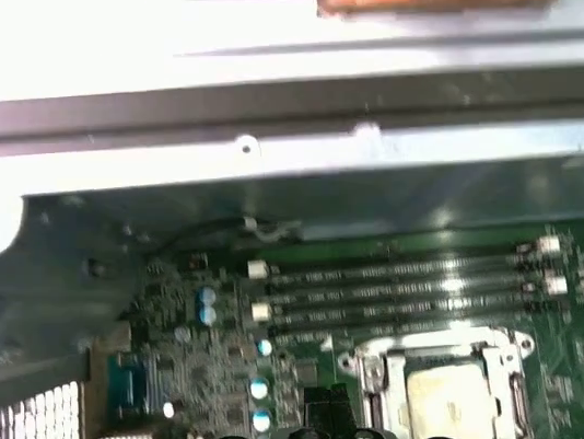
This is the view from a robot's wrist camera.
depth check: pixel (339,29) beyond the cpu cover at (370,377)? yes
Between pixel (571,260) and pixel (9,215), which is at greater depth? pixel (571,260)
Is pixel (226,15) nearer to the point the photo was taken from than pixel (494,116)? no
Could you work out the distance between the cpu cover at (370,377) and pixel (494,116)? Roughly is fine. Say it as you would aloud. sixteen centimetres
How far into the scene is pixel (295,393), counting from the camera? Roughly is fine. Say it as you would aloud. twenty-one centimetres
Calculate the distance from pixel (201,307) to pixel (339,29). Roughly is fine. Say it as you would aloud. nineteen centimetres
